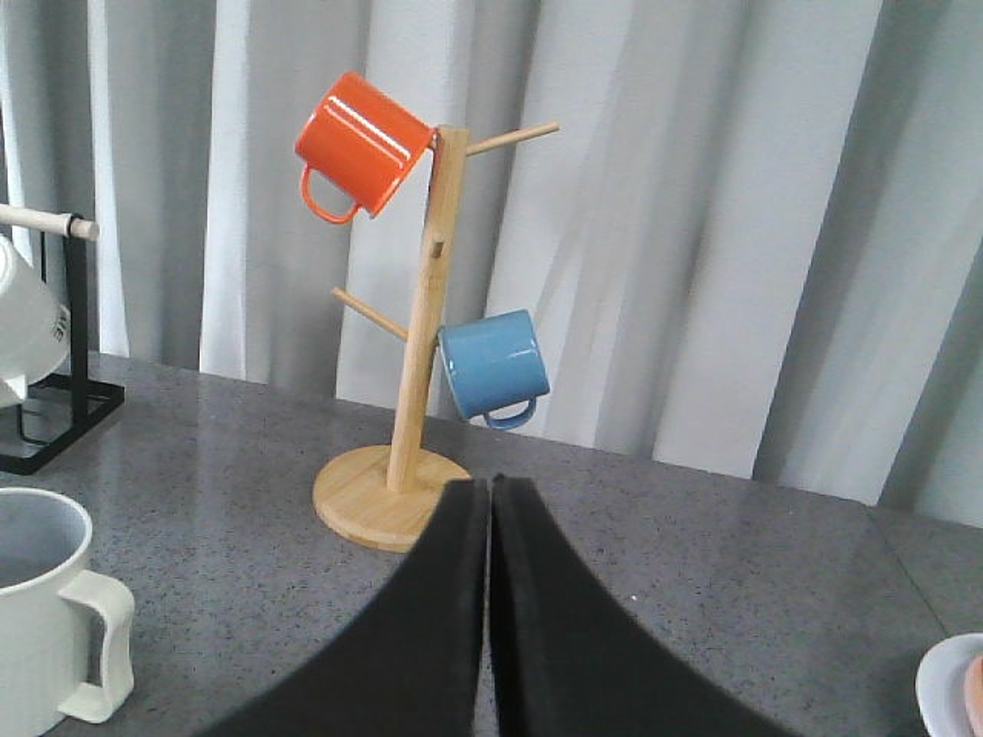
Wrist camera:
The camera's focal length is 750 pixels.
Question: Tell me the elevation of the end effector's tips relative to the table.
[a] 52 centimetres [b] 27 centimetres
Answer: b

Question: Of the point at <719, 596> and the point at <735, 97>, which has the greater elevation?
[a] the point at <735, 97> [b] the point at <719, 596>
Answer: a

